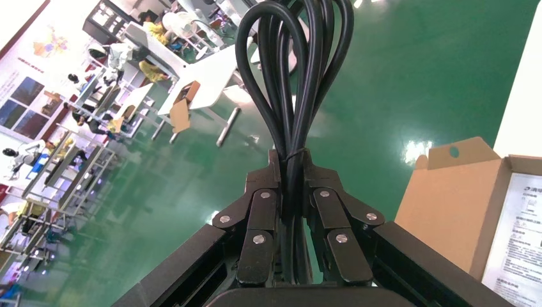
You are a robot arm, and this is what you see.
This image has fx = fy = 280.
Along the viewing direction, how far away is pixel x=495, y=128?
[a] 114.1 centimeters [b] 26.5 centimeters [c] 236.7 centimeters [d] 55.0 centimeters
d
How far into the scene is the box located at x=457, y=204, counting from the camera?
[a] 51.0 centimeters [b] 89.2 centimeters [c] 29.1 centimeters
a
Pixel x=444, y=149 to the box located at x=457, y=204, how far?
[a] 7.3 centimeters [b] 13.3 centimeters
b
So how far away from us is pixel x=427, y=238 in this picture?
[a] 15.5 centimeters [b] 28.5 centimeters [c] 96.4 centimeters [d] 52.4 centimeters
d
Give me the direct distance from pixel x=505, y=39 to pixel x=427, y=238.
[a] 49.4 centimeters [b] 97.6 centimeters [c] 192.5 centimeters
a
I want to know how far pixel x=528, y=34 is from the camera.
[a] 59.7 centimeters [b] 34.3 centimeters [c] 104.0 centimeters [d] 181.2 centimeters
a
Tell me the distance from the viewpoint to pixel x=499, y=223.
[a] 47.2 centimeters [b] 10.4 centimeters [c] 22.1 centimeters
a
